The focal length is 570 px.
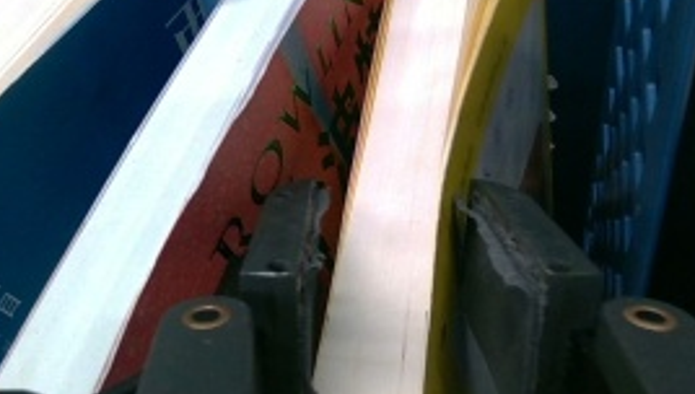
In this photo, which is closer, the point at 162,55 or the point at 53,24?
the point at 53,24

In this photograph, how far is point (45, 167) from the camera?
0.12 metres

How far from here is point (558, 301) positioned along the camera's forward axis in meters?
0.07

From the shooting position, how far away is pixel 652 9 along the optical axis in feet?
0.39

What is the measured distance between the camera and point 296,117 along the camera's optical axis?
97mm

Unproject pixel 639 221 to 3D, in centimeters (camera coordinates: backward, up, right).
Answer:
(-12.1, -0.5, 6.3)

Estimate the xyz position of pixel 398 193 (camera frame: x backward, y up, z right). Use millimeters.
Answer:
(-86, 1, 8)

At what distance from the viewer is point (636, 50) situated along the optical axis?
14.0 cm

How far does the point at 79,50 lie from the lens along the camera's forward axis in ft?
0.40

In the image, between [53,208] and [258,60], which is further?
[53,208]

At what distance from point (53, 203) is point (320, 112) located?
6.6cm

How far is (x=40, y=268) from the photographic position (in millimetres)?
123

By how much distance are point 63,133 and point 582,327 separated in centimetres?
11.0

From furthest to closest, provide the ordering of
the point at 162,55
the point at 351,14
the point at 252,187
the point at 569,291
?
the point at 162,55
the point at 351,14
the point at 252,187
the point at 569,291

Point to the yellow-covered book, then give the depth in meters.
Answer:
(405, 200), 0.084 meters

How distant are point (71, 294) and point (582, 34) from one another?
188 mm

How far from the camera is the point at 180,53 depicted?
0.15 m

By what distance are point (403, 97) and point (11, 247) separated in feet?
0.28
